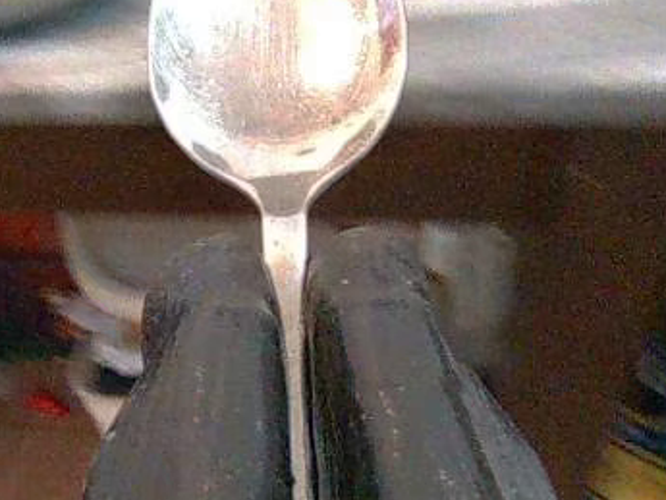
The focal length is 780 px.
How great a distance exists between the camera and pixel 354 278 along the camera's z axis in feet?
0.274

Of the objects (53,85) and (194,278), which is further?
(53,85)

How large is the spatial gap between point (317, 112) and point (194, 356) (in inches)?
2.20

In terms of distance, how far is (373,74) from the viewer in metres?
0.118

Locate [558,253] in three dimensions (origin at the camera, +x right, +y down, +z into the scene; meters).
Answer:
(0.097, 0.001, 0.357)

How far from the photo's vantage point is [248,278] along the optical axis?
0.279 feet

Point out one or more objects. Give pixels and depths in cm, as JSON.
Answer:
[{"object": "spoon", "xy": [277, 14], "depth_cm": 11.4}]

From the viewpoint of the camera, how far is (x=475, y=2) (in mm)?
343

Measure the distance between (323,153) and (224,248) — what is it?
0.079ft

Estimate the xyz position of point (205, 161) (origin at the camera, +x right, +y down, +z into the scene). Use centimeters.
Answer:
(-2.0, -1.4, 11.7)

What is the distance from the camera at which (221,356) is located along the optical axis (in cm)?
6.8

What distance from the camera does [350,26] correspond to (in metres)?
0.117

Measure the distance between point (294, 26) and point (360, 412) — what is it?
68 mm

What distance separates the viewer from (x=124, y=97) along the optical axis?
0.312 metres

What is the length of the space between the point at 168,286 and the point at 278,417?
0.102 feet

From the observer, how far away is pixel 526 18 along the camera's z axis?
1.078ft

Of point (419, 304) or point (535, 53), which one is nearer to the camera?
point (419, 304)

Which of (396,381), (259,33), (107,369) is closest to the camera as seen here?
(396,381)
